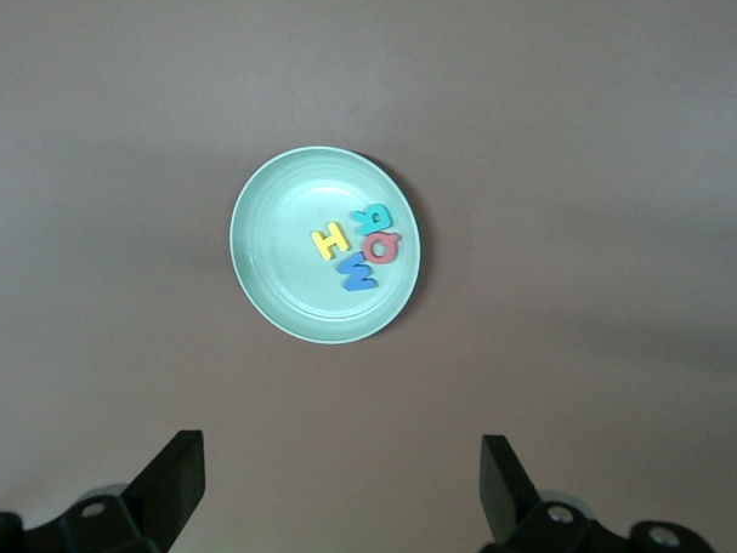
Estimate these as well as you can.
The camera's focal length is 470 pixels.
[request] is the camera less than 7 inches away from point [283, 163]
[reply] No.
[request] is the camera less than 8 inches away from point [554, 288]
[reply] No.
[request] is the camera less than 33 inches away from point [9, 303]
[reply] Yes.
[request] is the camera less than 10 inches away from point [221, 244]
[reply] No.
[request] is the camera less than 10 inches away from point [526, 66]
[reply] No.
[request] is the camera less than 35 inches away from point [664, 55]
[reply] Yes.
